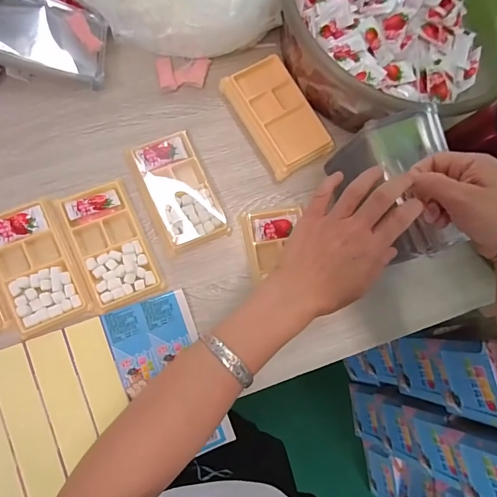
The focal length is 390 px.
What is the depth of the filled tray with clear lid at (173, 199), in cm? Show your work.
Endpoints: (154, 140), (199, 243)
Real size ≈ 12.8 cm
Size in pixels = sqrt((199 - 154)^2 + (243 - 140)^2) = 112 px
Distance from the camera = focal length * real size / size in pixels = 390 * 12.8 / 112 = 44.6 cm
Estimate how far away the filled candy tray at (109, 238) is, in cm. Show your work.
Endpoints: (85, 191), (133, 301)
Real size ≈ 13.2 cm
Size in pixels = sqrt((133 - 85)^2 + (301 - 191)^2) = 120 px
Distance from the camera = focal length * real size / size in pixels = 390 * 13.2 / 120 = 42.9 cm
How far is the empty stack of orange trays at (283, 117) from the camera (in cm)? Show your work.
Endpoints: (246, 67), (306, 164)
Real size ≈ 13.7 cm
Size in pixels = sqrt((306 - 246)^2 + (164 - 67)^2) = 114 px
Distance from the camera = focal length * real size / size in pixels = 390 * 13.7 / 114 = 46.9 cm
